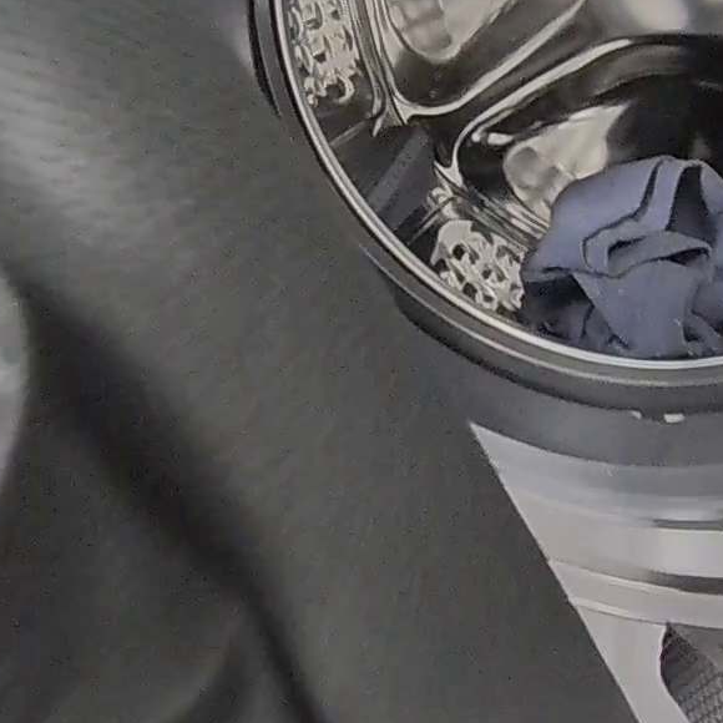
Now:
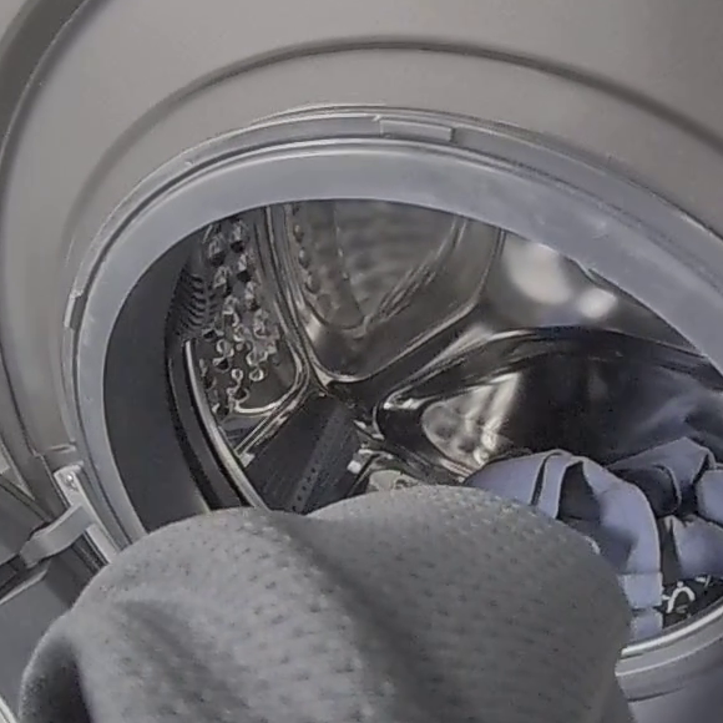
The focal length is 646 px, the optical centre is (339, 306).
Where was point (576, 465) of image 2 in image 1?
[692, 170]
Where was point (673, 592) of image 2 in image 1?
out of view
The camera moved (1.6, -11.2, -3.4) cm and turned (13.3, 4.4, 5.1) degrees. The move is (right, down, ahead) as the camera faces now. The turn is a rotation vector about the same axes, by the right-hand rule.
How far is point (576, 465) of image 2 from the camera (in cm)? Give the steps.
In image 1: (692, 170)
Lens distortion: too large to triangulate
Depth by eye ≈ 38.7 cm
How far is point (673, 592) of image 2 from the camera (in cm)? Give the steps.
In image 1: out of view, so can't triangulate
Depth by eye ≈ 34.3 cm
